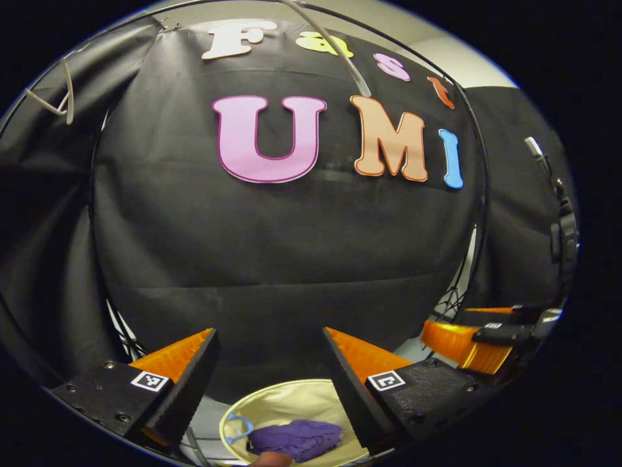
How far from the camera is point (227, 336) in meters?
0.491

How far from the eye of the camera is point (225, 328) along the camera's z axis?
0.482m

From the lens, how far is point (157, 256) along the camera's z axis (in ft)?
1.251

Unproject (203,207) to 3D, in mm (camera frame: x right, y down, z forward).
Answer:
(-239, -69, 417)

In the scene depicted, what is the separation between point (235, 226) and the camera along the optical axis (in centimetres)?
45.4

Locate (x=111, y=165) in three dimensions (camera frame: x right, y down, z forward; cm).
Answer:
(-45.8, -19.6, 29.2)

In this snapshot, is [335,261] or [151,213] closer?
[151,213]

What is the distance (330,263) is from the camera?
1.827ft

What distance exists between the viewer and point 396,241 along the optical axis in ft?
2.015

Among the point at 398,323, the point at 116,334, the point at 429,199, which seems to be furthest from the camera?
the point at 398,323

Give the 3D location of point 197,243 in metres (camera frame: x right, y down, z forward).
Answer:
(-0.257, 0.026, 0.423)

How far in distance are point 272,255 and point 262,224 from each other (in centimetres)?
9.2

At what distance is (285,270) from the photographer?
0.518 metres

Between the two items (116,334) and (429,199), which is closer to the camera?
(116,334)

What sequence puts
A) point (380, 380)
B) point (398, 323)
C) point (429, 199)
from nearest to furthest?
point (380, 380), point (429, 199), point (398, 323)

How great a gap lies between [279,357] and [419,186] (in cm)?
78.8

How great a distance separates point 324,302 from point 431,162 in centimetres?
64.7

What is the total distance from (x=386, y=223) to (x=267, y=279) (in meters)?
0.382

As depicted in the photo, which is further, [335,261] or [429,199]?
[429,199]

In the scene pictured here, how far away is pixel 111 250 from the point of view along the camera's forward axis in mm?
319

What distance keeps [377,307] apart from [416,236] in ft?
0.987

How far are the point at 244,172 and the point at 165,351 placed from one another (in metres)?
0.439

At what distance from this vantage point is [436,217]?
2.160 feet
